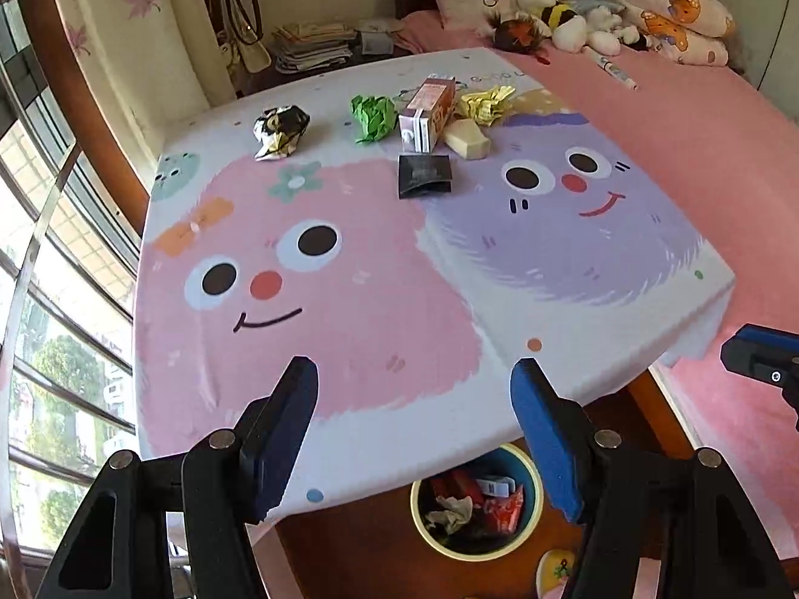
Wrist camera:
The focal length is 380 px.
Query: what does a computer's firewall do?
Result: blocks unwanted network traffic
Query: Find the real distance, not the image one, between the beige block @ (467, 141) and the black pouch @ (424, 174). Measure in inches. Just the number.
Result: 3.0
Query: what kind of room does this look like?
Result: a bedroom
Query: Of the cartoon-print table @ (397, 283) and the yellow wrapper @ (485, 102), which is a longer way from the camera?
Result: yellow wrapper
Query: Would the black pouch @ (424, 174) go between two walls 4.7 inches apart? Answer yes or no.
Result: Yes
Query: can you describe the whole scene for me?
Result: a table with a cartoon-print cloth stands between a barred window and a pink bed with soft toys on it. some crumpled wrappers, a small carton and a few other little items sit toward the far side of the table. dark gripper fingers poke in from the bottom and right edges, and there's a bin with trash on the floor.
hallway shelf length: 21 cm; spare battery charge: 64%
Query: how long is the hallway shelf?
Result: the hallway shelf is 21 cm long.
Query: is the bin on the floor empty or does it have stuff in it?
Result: it has stuff in it
